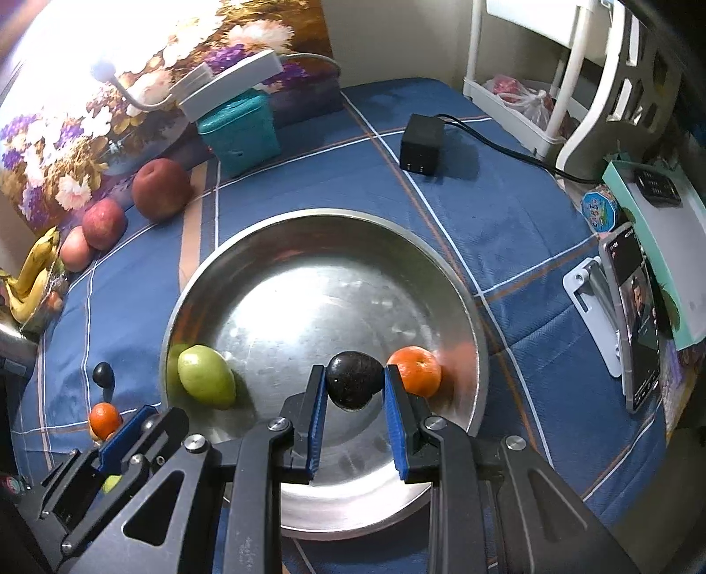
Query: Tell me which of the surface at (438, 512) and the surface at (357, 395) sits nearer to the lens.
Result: the surface at (438, 512)
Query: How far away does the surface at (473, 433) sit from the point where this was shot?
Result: 130mm
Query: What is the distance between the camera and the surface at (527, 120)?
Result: 268mm
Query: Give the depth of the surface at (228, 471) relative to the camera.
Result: 62mm
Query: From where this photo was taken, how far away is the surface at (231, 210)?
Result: 246mm
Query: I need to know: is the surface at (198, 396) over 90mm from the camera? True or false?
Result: true
